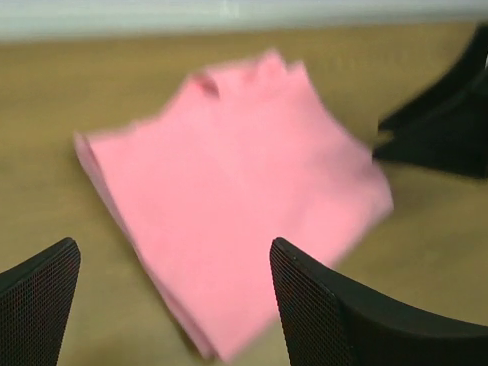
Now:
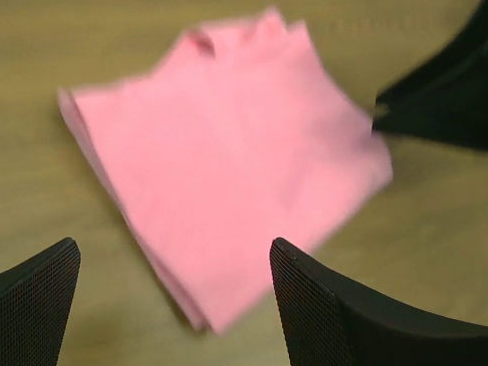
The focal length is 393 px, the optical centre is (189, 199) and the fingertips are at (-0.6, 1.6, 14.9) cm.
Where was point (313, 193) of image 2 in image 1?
[315, 223]
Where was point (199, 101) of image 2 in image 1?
[205, 140]
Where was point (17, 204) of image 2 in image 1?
[37, 242]
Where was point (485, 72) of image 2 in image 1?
[474, 106]
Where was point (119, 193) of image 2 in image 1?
[130, 228]
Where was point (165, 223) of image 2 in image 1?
[174, 256]
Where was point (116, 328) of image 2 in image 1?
[129, 357]
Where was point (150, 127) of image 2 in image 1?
[159, 166]
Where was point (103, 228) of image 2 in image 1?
[117, 262]
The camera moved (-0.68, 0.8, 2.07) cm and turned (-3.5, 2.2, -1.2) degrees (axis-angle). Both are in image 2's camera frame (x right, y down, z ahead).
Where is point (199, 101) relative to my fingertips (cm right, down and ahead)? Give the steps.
Match in image 1: (205, 140)
Lens distortion: small
Without the rotation = (205, 140) rotated by (3.5, -2.2, 1.2) degrees = (191, 115)
Shift in y = 115 - 101 = 14 px
Pixels from centre = 115 - 199 = -84 px
Depth = (focal length * move down - pixels from centre * move ahead) / shift = (393 * 0.8 - (-84) * 2.07) / 14 = (314.4 - (-173.88)) / 14 = 488.28 / 14 = 34.9 cm
Right of the camera = (x - centre x) * depth / focal length = (199 - 189) * 34.9 / 393 = 0.9 cm
Down from the camera = (y - centre y) * depth / focal length = (101 - 199) * 34.9 / 393 = -8.7 cm
From the fingertips = (right, down, depth) - fingertips = (0.9, -8.7, 34.9) - (-0.6, 1.6, 14.9) = (1.5, -10.3, 20.0) cm
Between the fingers? no
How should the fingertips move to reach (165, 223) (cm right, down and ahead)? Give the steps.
Match in image 1: (174, 256)
Lens distortion: small
Without the rotation = (174, 256) rotated by (3.5, -2.2, 1.2) degrees = (158, 231)
Shift in y = 231 - 223 = 8 px, too small to triangulate
Estimated depth ~ 30.1 cm
Right of the camera = (x - centre x) * depth / focal length = (165 - 189) * 30.1 / 393 = -1.8 cm
Down from the camera = (y - centre y) * depth / focal length = (223 - 199) * 30.1 / 393 = 1.8 cm
From the fingertips = (right, down, depth) - fingertips = (-1.8, 1.8, 30.1) - (-0.6, 1.6, 14.9) = (-1.2, 0.2, 15.2) cm
Between the fingers? no
